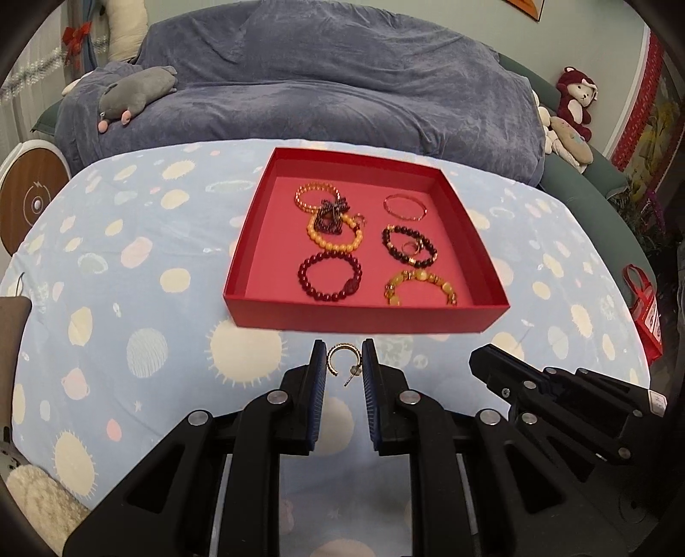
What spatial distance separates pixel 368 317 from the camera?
0.650 ft

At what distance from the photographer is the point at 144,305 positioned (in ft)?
0.67

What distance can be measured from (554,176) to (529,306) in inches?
44.27

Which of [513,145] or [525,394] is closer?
[525,394]

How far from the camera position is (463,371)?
8.42 inches

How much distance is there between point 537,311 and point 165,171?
0.60m

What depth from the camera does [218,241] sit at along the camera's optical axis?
0.27 m

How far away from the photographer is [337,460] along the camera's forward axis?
0.16m

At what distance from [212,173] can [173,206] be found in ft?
0.29

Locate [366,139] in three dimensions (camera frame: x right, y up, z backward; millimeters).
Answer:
(80, 476, -813)

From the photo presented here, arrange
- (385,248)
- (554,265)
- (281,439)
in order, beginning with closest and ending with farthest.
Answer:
(281,439), (385,248), (554,265)

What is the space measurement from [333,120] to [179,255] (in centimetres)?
73.5

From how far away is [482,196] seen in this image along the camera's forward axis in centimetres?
42.4

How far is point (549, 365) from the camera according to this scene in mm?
223

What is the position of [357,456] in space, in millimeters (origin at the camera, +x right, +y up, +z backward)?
(11, -130, -161)

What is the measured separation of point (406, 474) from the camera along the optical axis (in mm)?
153

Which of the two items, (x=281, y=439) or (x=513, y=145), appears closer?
(x=281, y=439)

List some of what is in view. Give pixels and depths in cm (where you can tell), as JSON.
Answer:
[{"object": "small gold hoop earring", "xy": [341, 359]}, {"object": "red cardboard tray", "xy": [274, 319], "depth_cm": 20.0}]
